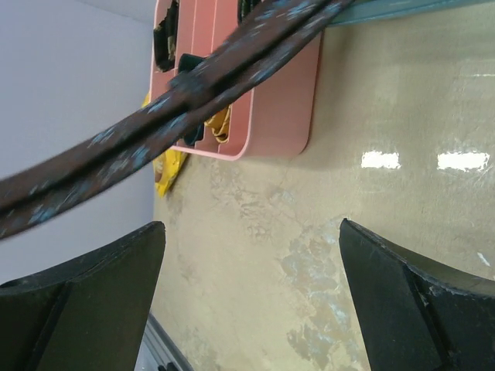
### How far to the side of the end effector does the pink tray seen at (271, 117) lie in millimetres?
right: 17

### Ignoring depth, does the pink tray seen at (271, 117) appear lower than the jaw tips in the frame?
No

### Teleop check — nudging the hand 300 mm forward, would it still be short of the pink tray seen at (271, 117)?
No

